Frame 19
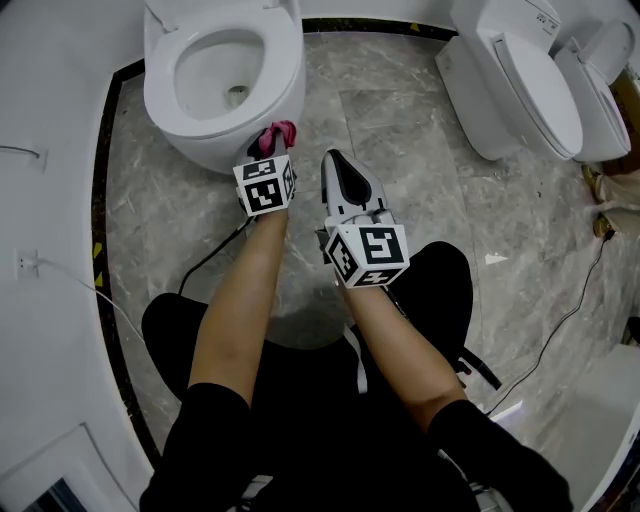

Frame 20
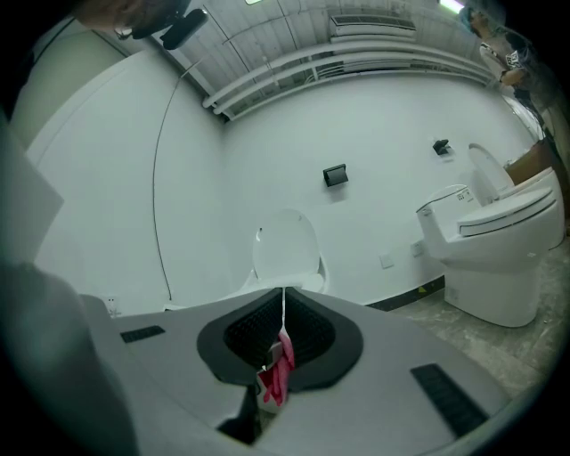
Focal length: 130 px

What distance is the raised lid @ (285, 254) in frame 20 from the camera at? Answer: 69.3 centimeters
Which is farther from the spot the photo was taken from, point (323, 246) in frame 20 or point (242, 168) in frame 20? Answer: point (242, 168) in frame 20
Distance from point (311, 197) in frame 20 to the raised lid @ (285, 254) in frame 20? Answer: 55.7 centimeters
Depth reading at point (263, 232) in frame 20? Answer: 78.9 centimeters
